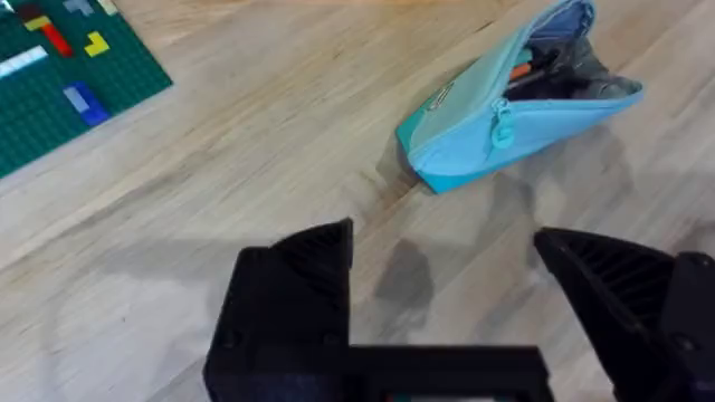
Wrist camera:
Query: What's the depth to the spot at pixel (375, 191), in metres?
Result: approx. 0.379 m
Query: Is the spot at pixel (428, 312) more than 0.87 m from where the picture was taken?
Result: no
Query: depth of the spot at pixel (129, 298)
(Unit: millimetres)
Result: approx. 307 mm
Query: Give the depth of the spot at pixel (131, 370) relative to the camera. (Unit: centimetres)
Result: approx. 29.8 cm
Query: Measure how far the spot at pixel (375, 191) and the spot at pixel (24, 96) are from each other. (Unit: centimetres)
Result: approx. 29.0 cm
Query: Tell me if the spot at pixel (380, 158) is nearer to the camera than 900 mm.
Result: yes
